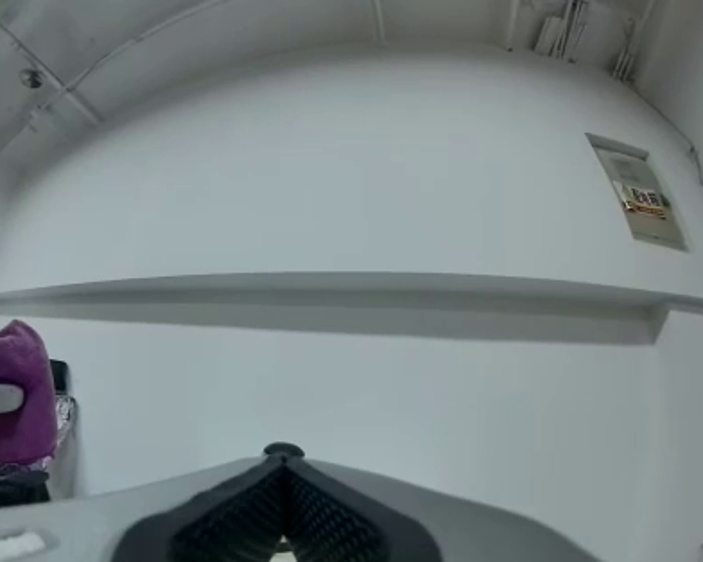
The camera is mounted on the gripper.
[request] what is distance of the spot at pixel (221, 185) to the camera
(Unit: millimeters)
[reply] 836 millimeters or so.
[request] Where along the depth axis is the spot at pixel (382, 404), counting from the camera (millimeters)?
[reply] The camera is 665 millimeters from the spot at pixel (382, 404).
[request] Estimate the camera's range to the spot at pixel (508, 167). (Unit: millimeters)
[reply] It's roughly 776 millimeters from the lens.
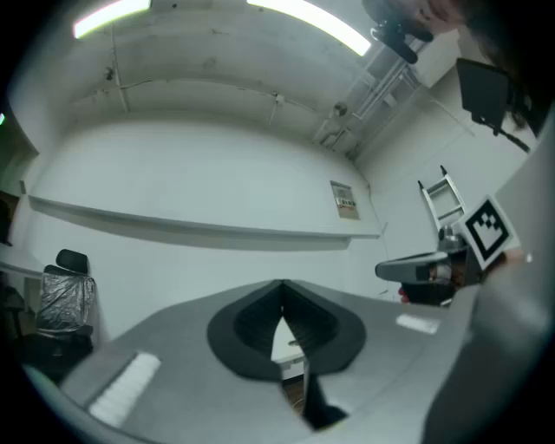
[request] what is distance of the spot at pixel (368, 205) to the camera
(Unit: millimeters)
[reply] 1445 millimeters or so.
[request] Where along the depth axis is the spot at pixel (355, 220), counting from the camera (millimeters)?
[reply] The camera is 1233 millimeters from the spot at pixel (355, 220).
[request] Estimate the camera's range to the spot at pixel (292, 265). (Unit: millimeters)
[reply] It's roughly 966 millimeters from the lens.
